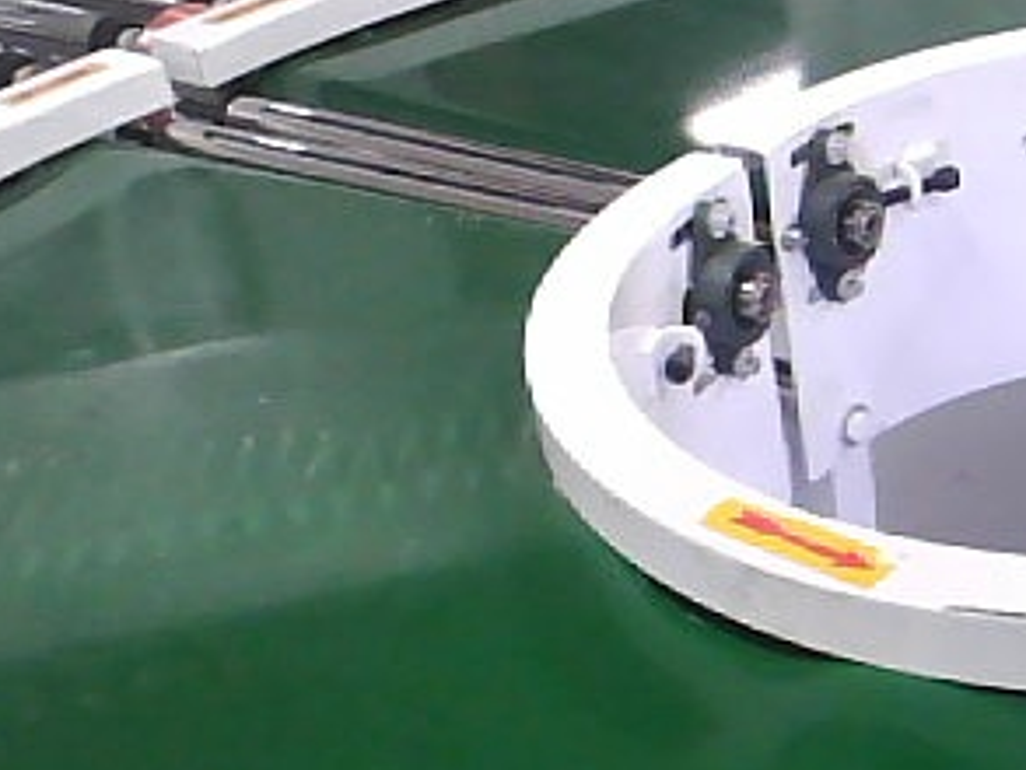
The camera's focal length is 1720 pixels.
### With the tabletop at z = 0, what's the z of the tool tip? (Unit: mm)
The tips are 302 mm up.

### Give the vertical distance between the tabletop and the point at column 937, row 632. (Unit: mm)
Its height is 27 mm.

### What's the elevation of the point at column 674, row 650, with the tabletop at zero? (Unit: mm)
It's 0 mm up.

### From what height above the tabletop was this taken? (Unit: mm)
The camera is at 395 mm.

